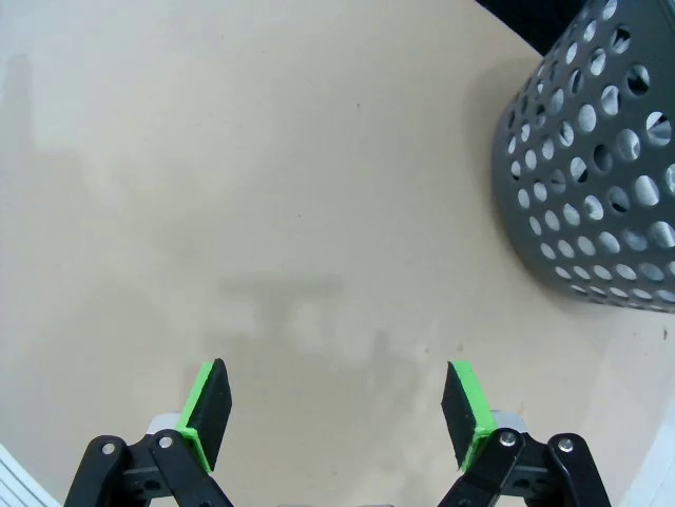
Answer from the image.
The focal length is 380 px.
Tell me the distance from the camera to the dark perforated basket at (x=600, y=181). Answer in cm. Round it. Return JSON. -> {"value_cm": 16}
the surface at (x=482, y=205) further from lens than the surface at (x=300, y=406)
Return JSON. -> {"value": true}
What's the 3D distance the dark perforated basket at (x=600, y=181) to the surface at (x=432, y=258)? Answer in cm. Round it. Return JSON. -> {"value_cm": 13}
